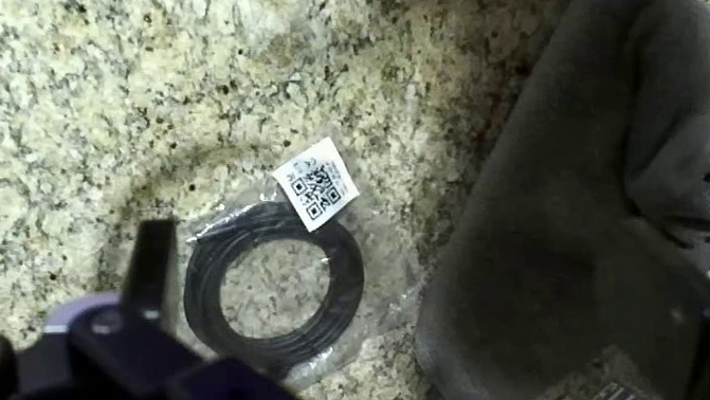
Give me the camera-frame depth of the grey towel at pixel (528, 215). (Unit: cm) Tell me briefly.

About 59.2 centimetres.

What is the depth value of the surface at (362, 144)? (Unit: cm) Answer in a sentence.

It's about 57.6 centimetres away.

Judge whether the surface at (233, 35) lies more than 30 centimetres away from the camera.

yes

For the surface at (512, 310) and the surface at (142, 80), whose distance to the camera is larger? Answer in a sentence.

The surface at (512, 310), it's more distant.

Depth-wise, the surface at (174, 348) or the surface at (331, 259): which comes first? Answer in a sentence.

That would be the surface at (174, 348).

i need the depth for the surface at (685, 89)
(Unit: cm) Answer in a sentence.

I'd estimate 59.0 centimetres.

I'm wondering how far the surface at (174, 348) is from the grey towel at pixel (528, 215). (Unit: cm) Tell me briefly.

Around 50.7 centimetres, point to point.

